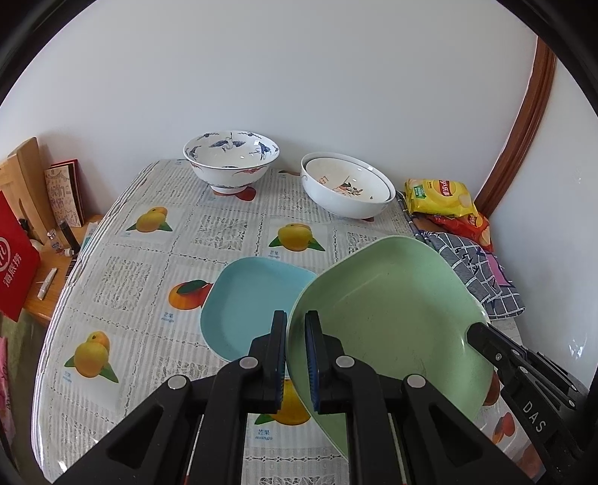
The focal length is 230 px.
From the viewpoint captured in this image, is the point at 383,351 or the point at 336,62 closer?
the point at 383,351

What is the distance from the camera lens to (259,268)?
0.965ft

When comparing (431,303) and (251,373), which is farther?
(431,303)

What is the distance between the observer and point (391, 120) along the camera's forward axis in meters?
0.470

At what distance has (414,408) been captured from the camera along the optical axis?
0.165 ft

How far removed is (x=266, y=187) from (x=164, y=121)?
307 millimetres

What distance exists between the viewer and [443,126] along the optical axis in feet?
1.531

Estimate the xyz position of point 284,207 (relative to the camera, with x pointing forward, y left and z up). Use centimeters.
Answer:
(43.0, 2.7, 6.6)

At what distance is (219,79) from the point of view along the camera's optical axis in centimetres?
38.6

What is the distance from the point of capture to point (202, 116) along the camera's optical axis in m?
0.436

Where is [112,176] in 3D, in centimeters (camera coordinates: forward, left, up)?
(48.3, 52.6, 20.2)

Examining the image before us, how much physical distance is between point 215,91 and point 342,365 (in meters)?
0.536

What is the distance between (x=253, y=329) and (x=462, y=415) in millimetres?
234

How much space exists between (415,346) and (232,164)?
465 millimetres

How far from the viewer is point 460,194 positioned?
0.445m

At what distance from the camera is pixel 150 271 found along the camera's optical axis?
272mm

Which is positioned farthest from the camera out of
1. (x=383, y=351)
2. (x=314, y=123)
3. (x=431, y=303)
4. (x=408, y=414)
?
(x=314, y=123)

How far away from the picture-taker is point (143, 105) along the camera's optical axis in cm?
38.6

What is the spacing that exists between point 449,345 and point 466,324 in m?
0.022

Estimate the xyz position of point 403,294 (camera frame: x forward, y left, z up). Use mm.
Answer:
(160, -80, -38)

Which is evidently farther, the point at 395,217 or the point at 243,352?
the point at 395,217

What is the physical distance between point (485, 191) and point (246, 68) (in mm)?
766

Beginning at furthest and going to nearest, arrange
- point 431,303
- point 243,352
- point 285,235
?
point 285,235
point 243,352
point 431,303
